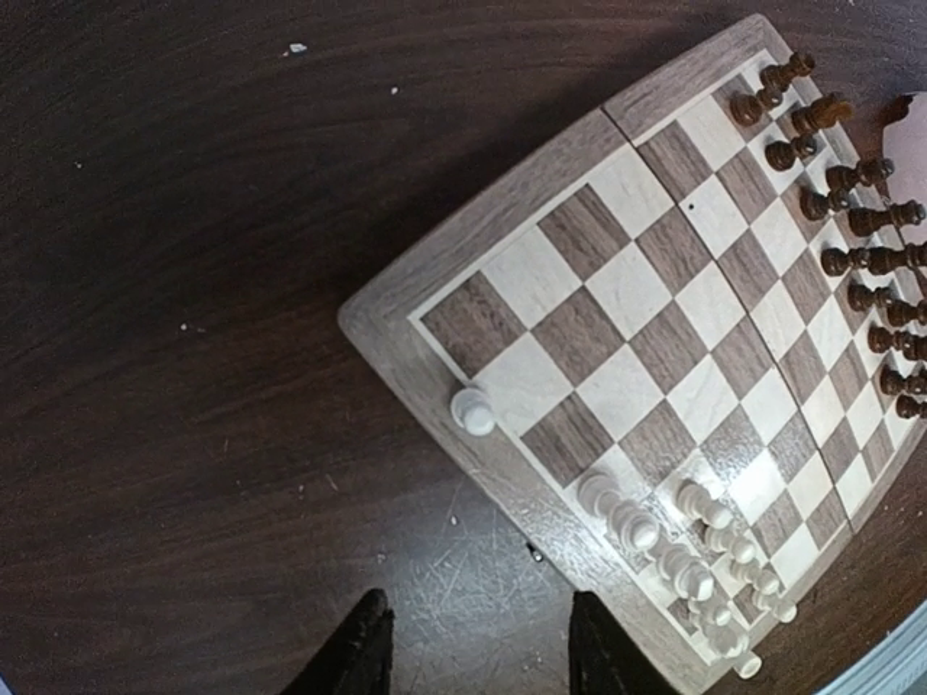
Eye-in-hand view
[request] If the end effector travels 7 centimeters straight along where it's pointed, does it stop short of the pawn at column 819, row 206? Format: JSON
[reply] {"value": true}
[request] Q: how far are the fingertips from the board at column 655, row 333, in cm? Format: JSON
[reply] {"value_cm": 14.4}
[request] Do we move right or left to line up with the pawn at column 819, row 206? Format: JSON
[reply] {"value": "right"}
